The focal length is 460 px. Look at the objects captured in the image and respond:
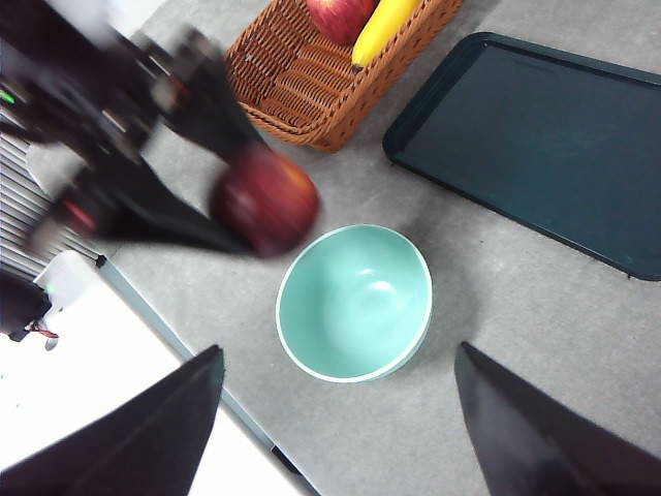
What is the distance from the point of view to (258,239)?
227 millimetres

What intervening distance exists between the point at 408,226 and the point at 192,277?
22.3cm

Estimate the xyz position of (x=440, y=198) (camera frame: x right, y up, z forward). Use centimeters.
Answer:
(8.9, 4.2, 40.6)

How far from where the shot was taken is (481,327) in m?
0.345

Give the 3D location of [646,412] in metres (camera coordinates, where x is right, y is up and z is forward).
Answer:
(0.188, -0.102, 0.285)

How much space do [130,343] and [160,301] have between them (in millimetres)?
48

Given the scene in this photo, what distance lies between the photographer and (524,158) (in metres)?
0.388

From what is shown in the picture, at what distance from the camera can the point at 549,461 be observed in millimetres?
77

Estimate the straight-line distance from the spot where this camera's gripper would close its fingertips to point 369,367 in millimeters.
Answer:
228

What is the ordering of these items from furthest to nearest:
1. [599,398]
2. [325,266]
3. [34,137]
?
[325,266] > [599,398] > [34,137]

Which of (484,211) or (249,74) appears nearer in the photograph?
(484,211)

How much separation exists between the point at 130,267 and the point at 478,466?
1.301 ft

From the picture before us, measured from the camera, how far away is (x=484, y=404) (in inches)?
3.97

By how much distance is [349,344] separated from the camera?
36.7 cm

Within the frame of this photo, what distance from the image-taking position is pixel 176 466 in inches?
3.71

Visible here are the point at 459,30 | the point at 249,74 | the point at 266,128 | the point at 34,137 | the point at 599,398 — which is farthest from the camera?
the point at 249,74

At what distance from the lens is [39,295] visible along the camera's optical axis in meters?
0.524

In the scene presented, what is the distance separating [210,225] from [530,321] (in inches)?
9.31

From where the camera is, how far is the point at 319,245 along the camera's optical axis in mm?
366

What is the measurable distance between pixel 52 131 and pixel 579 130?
369mm

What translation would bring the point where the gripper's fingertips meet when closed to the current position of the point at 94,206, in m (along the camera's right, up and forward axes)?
(-0.103, 0.047, 0.073)

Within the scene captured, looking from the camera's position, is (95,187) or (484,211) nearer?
(95,187)

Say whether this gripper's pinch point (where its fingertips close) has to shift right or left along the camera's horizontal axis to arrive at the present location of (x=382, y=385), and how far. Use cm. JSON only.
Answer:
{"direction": "right", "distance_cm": 3.2}

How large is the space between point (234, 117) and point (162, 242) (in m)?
0.073

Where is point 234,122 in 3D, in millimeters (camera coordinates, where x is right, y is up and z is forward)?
(-53, 63, 237)

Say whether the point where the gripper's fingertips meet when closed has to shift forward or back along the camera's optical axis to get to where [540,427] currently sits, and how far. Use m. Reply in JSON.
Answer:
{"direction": "back", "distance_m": 0.043}
